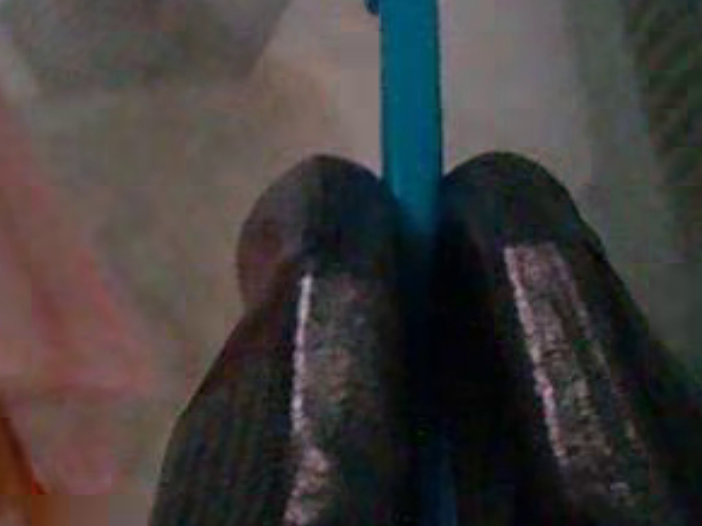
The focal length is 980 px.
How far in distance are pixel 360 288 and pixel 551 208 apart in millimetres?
20

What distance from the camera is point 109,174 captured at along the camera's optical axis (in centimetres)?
83.8

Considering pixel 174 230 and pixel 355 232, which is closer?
pixel 355 232

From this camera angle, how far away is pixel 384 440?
0.063 metres

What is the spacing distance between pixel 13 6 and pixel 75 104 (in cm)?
12.5

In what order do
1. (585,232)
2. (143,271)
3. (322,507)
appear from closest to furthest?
(322,507) < (585,232) < (143,271)

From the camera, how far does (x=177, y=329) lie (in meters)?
0.797

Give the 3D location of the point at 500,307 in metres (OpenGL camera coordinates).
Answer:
(0.011, -0.003, -0.073)

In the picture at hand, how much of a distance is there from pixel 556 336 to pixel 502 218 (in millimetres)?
14

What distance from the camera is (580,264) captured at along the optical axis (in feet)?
0.244

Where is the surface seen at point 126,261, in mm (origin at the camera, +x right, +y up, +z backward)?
(-188, 2, -816)

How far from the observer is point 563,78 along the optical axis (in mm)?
910

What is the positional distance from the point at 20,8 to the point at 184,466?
2.980 feet

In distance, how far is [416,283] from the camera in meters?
0.089

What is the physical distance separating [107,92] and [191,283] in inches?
7.78

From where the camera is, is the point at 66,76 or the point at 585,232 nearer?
the point at 585,232

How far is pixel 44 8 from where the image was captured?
0.888 m

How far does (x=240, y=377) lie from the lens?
2.66 inches

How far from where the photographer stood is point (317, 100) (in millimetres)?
883

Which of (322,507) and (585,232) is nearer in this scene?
(322,507)

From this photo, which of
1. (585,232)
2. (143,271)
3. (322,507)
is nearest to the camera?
(322,507)

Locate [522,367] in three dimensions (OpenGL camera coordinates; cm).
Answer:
(1.2, -0.7, -6.9)
